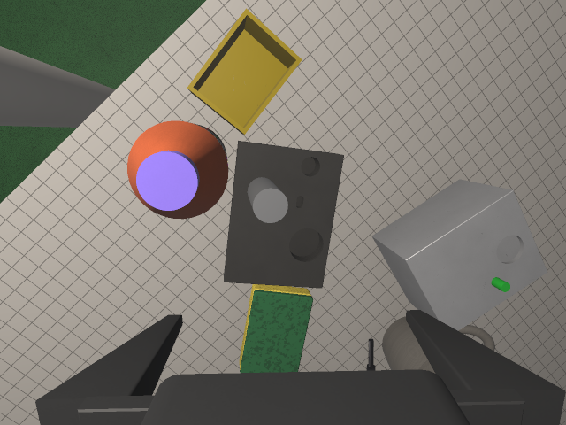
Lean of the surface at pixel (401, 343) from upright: 5°
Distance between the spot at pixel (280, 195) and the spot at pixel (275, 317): 0.15 m
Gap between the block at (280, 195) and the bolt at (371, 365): 0.09 m
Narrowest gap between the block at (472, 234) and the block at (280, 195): 0.05 m
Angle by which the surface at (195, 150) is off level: 60°
